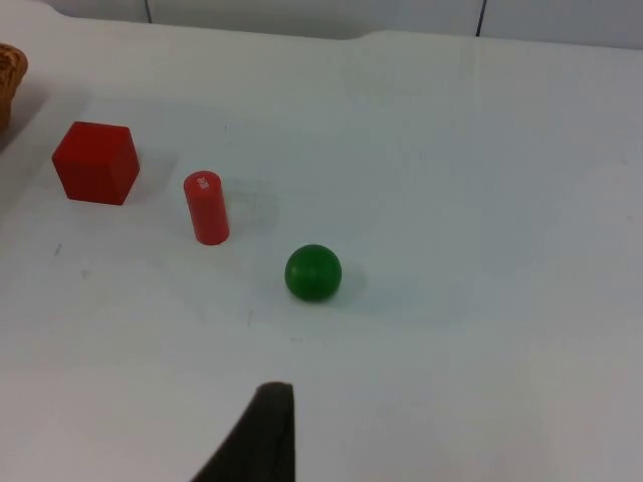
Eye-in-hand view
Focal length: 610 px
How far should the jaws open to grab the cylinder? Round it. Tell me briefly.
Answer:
I'd estimate 3 cm.
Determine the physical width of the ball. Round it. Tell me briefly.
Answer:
roughly 4 cm
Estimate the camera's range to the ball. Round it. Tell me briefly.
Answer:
It's 45 cm away.
